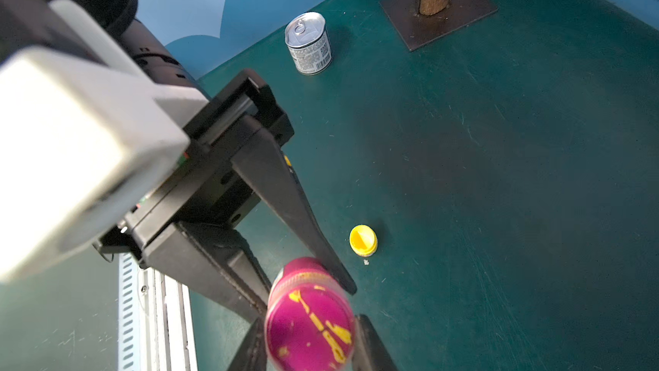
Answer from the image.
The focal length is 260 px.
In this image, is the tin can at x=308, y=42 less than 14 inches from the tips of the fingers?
no
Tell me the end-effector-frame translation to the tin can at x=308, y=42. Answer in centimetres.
Right by 0.1 centimetres, up by 9.8 centimetres, forward by 43.4 centimetres.
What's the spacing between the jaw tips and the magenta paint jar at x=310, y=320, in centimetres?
Approximately 1.1 centimetres.
